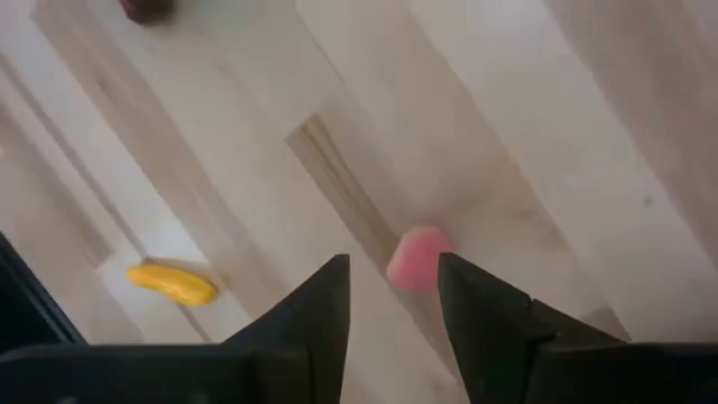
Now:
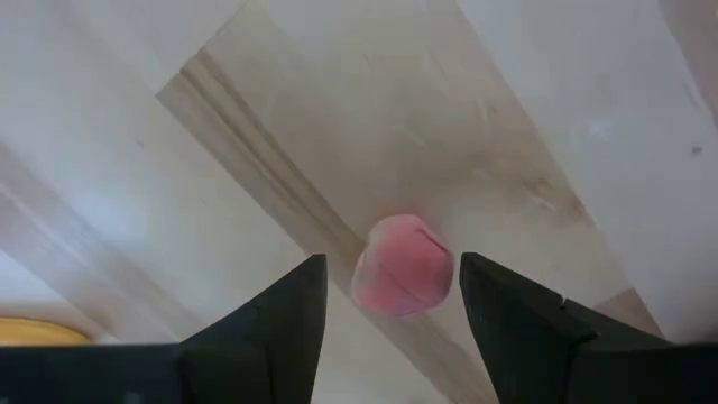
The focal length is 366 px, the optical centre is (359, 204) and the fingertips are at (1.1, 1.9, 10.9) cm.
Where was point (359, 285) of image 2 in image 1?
[392, 271]
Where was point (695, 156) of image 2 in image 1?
[647, 206]
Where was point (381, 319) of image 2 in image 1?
[406, 300]
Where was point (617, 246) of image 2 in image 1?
[593, 270]
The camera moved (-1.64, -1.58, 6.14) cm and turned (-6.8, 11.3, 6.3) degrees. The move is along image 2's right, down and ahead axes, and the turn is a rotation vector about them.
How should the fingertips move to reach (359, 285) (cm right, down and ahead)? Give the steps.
Same point in image 1: (392, 271)
Lens distortion: small
Corrected for the turn = (392, 271) rotated by (6.8, -11.3, -6.3) degrees = (324, 227)
Shift in y = 227 - 285 = -58 px
Pixels from centre = 227 - 204 = 23 px
Depth = (focal length * move down - pixels from centre * move ahead) / shift = (366 * (-1.58) - 23 * 6.14) / (-58) = (-578.28 - 141.22) / (-58) = -719.5 / (-58) = 12.4 cm
Right of the camera = (x - centre x) * depth / focal length = (359 - 359) * 12.4 / 366 = 0.0 cm
Down from the camera = (y - centre y) * depth / focal length = (285 - 204) * 12.4 / 366 = 2.7 cm
Offset = (right, down, depth) - fingertips = (0.0, 2.7, 12.4) - (1.1, 1.9, 10.9) = (-1.1, 0.8, 1.5) cm
Would the fingertips close on that exact spot? maybe
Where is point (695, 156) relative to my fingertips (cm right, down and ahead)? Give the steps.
Same point in image 1: (647, 206)
Lens distortion: small
Corrected for the turn = (647, 206) rotated by (6.8, -11.3, -6.3) degrees = (543, 140)
Shift in x = 543 - 695 = -152 px
Pixels from centre = 543 - 359 = 184 px
Depth = (focal length * move right - pixels from centre * move ahead) / shift = (366 * (-1.64) - 184 * 6.14) / (-152) = (-600.24 - 1129.76) / (-152) = -1730 / (-152) = 11.4 cm
Right of the camera = (x - centre x) * depth / focal length = (695 - 359) * 11.4 / 366 = 10.5 cm
Down from the camera = (y - centre y) * depth / focal length = (156 - 204) * 11.4 / 366 = -1.5 cm
Offset = (right, down, depth) - fingertips = (10.5, -1.5, 11.4) - (1.1, 1.9, 10.9) = (9.4, -3.4, 0.5) cm
Would the fingertips close on that exact spot? no
